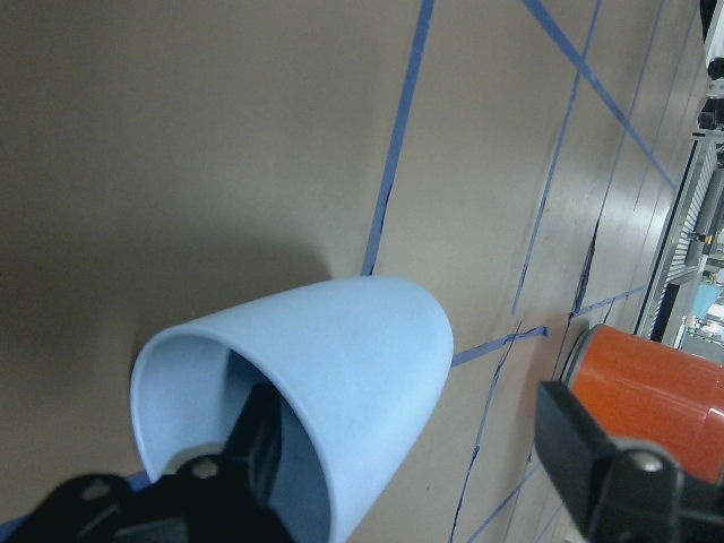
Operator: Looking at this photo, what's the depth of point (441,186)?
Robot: 29.2 cm
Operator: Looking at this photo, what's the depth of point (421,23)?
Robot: 23.6 cm
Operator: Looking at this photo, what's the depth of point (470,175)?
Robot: 31.9 cm
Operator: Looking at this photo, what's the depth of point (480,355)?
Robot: 42.3 cm
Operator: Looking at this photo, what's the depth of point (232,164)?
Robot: 17.3 cm
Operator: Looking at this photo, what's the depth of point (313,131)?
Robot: 20.0 cm
